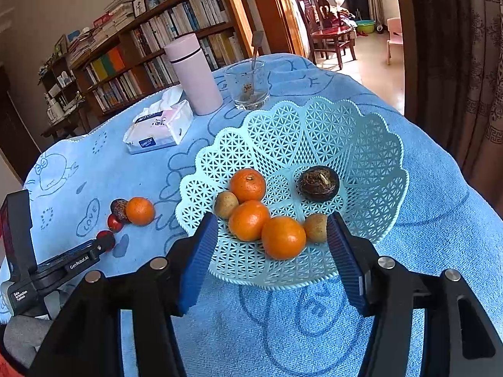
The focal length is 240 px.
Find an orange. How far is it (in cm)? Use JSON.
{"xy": [284, 238], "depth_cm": 17.4}
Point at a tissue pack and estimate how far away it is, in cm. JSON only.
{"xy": [162, 129], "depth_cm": 37.0}
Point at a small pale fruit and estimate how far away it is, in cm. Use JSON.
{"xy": [314, 224], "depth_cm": 18.6}
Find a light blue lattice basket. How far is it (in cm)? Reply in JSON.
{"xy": [286, 139], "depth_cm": 28.7}
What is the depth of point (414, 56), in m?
0.525
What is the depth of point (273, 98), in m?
0.412
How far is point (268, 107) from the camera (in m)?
0.391
